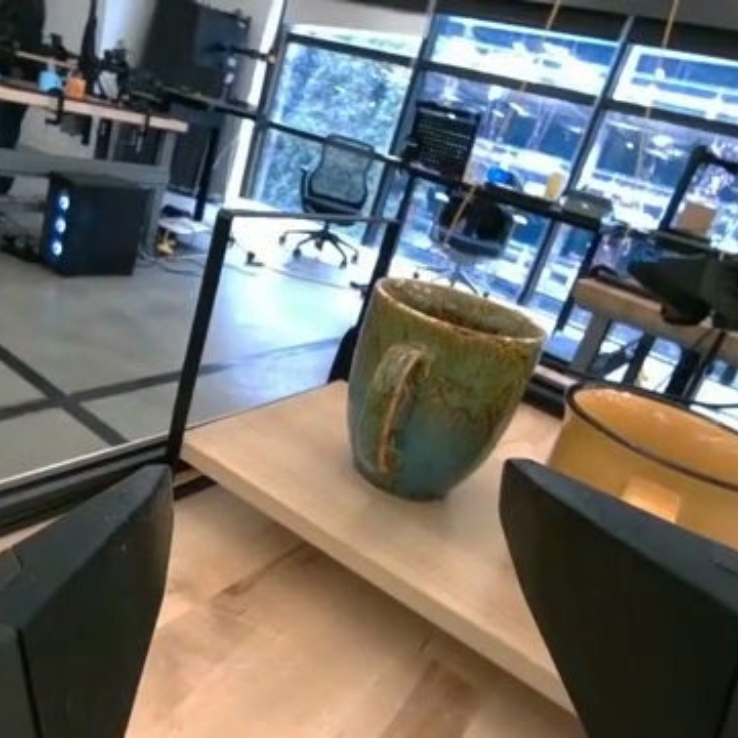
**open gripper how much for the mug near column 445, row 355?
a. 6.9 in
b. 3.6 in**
b. 3.6 in

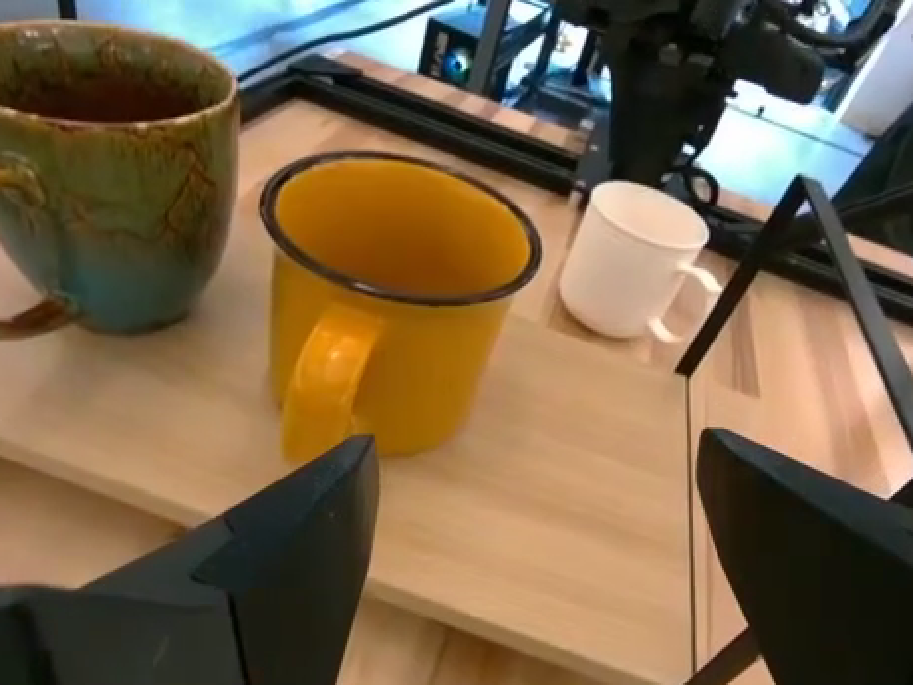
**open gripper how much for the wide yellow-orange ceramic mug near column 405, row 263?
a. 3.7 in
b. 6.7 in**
a. 3.7 in

